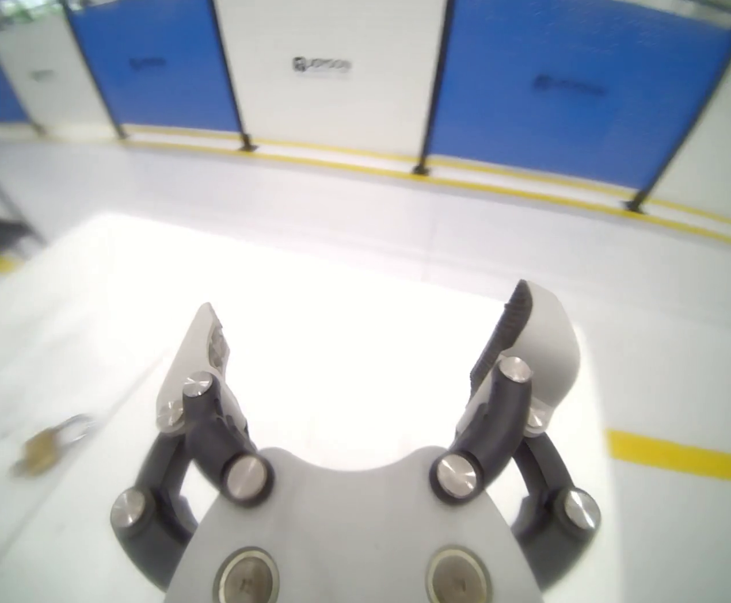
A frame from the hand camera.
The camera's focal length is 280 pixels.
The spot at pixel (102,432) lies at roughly 30.2 cm from the camera.
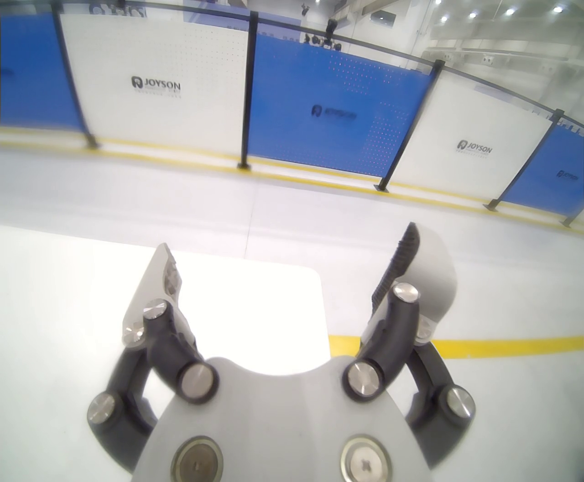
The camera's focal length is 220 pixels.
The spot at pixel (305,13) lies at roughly 155.2 cm from the camera.
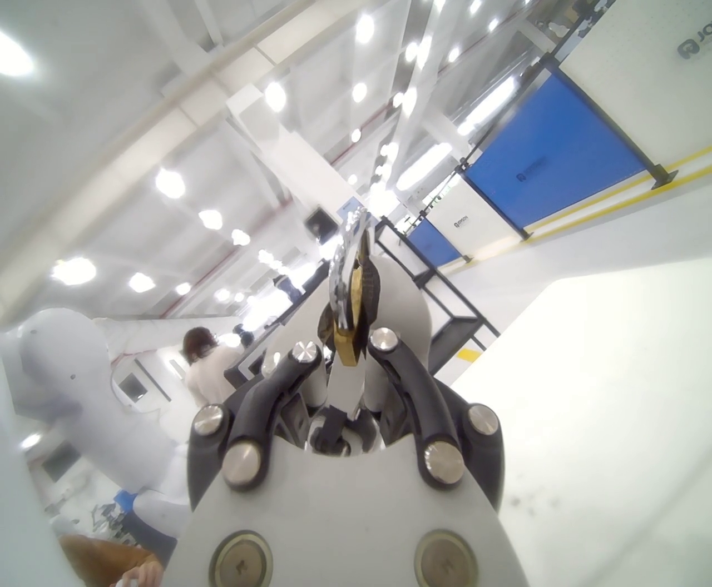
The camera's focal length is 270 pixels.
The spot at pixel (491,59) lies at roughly 463.6 cm from the camera.
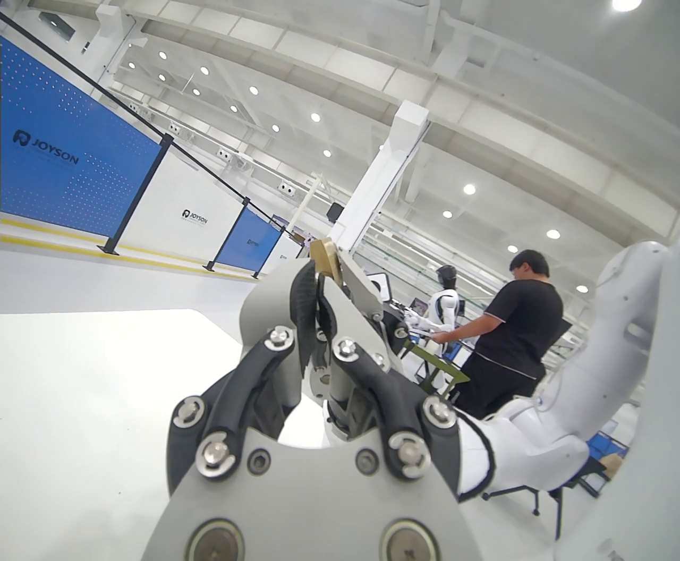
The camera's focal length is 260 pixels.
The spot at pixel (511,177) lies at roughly 393.6 cm from the camera.
